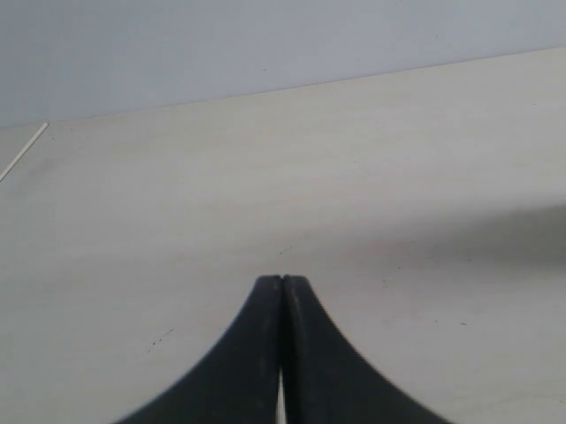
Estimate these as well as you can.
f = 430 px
**Let me know the depth of the point at column 401, row 91.
1) 59.9 cm
2) 40.2 cm
3) 133.5 cm
4) 89.4 cm**
1) 59.9 cm

**the depth at the point at column 240, row 24?
1) 60.4 cm
2) 129.0 cm
3) 28.3 cm
4) 13.2 cm**
1) 60.4 cm

**Depth to the point at column 465, row 61, please.
1) 92.9 cm
2) 45.1 cm
3) 133.4 cm
4) 64.7 cm**
4) 64.7 cm

**How far is the point at column 240, row 24 to the point at column 417, row 32?
1) 6.6 cm
2) 48.9 cm
3) 12.8 cm
4) 25.0 cm**
4) 25.0 cm

**the depth at the point at column 140, row 103?
1) 17.2 cm
2) 34.0 cm
3) 67.3 cm
4) 133.1 cm**
3) 67.3 cm

**Can you measure the point at column 465, row 61 to the point at column 401, row 91?
1) 12.9 cm
2) 2.9 cm
3) 6.1 cm
4) 1.4 cm**
1) 12.9 cm

**Need depth of the point at column 65, row 181 from the camera.
1) 53.2 cm
2) 30.1 cm**
1) 53.2 cm

